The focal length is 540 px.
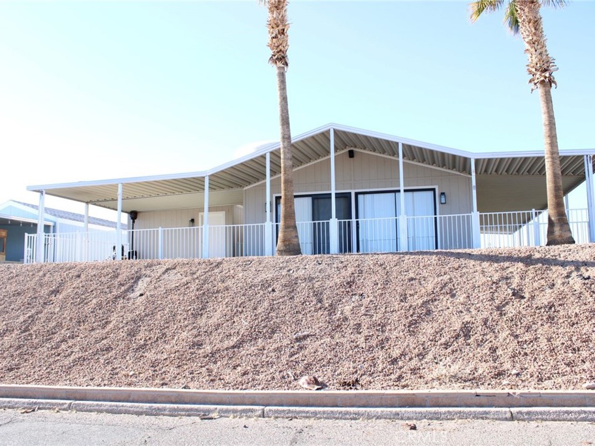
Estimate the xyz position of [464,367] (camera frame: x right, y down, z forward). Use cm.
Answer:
(212, 185, 687)

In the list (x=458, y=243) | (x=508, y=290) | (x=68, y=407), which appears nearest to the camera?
(x=68, y=407)

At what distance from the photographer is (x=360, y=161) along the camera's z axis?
1552 centimetres

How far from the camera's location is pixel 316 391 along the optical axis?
21.1 ft

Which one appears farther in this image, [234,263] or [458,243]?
[458,243]

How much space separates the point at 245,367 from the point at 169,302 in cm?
300

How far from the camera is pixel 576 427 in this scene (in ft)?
17.9

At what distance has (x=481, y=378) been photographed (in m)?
6.60

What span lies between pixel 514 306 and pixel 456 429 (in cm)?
330

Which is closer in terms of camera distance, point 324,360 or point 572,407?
point 572,407

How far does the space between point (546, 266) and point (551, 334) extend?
7.57 ft

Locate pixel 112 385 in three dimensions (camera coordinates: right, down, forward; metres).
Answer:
(-2.51, 2.20, 7.29)

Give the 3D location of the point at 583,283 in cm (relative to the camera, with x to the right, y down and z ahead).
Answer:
(455, 97, 858)

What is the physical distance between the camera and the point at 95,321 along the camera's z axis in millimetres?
9474

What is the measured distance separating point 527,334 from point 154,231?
14675 mm

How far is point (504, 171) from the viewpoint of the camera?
1443 cm

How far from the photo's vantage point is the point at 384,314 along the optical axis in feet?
27.7

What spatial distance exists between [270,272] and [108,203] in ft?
31.8

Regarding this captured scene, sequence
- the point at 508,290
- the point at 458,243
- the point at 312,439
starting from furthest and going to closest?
the point at 458,243, the point at 508,290, the point at 312,439

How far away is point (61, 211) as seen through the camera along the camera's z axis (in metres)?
29.4

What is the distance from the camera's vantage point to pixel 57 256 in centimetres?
1467

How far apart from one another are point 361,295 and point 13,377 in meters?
5.53
